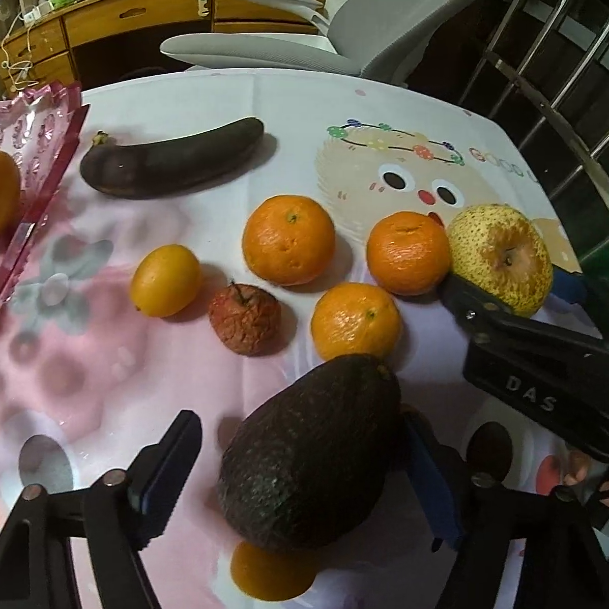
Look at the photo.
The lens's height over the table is 5.8 inches.
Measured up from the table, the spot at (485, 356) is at 2.2 inches.
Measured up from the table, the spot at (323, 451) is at 2.1 inches.
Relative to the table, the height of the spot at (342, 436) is 2.0 inches.
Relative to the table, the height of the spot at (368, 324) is 1.3 inches.
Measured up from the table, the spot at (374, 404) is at 1.9 inches.
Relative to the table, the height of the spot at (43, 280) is 0.0 inches.
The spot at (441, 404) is 0.0 inches above the table.
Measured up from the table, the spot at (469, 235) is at 1.6 inches.
